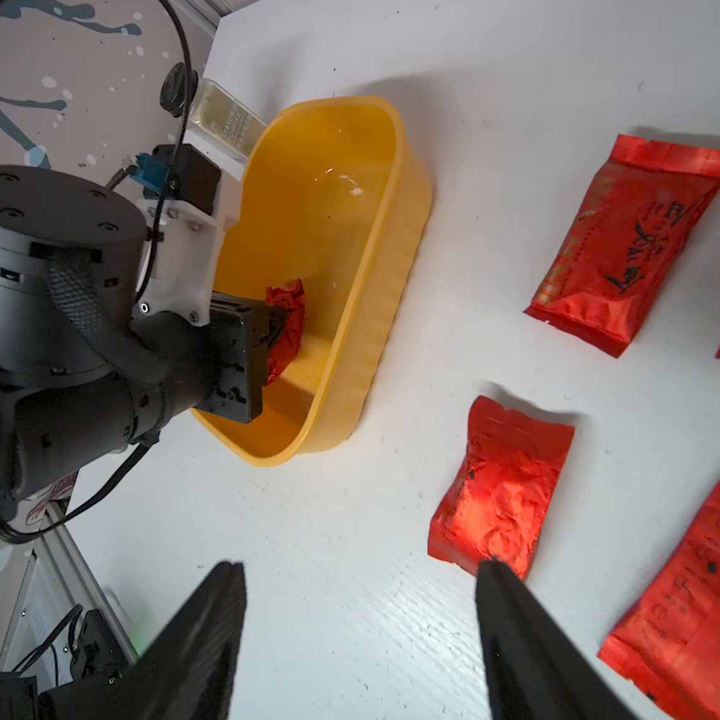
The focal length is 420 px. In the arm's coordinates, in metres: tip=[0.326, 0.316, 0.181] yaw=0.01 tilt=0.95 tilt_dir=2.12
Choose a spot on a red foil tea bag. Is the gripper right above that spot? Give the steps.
Red foil tea bag: pixel (655, 187)
Spot straight below the gripper: (534, 529)
Gap right in the picture ≈ 0.078 m
Gap up in the picture ≈ 0.155 m
Picture right, in the arm's axes = (cos(yaw), sin(yaw)) = (cos(0.01), sin(0.01)) = (1.000, 0.010)
Picture up, in the arm's axes = (-sin(yaw), cos(yaw)) = (-0.010, 1.000)
Move = gap right × picture right + gap up × picture up = 0.078 × (1.000, 0.010) + 0.155 × (-0.010, 1.000) = (0.076, 0.156) m
Target = tip + move = (0.326, 0.316) + (0.076, 0.156) = (0.402, 0.472) m
Length of the move = √(0.076² + 0.156²) = 0.174 m
Lined up (within 0.02 m)? 0.174 ≥ 0.02, so no
